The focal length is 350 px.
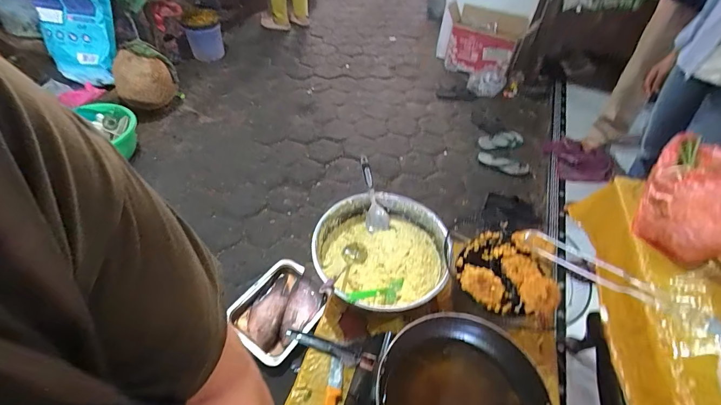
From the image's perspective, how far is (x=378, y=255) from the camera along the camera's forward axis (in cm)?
102.1

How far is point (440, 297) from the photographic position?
3.266 feet

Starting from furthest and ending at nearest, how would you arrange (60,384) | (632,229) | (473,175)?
(473,175) > (632,229) > (60,384)

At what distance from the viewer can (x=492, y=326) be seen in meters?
0.739

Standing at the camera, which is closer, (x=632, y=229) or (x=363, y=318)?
(x=632, y=229)

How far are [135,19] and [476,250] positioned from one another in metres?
2.252

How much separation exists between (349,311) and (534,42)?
212.3 centimetres

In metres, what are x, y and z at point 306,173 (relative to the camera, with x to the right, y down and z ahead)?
(-0.276, -0.148, 1.809)

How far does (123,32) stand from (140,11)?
0.540 feet

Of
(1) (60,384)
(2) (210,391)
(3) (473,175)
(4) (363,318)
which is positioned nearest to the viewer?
(1) (60,384)

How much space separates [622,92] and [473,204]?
3.043 ft

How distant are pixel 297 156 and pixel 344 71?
38.53 inches

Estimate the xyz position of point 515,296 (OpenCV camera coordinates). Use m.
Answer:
(0.381, 0.231, 0.864)

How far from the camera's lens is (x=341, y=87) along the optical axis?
2435mm

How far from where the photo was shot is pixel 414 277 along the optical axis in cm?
97.4

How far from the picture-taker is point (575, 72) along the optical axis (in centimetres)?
227.7

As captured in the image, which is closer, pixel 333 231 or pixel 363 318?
pixel 363 318

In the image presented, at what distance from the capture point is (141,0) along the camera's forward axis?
1.976 metres

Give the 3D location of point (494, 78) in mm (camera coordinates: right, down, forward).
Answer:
(902, -833, 2369)

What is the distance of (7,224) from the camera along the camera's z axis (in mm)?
130

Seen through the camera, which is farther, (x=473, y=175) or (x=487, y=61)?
(x=487, y=61)

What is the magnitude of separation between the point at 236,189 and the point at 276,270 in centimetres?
53.4

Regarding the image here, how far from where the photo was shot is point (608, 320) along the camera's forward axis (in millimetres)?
734
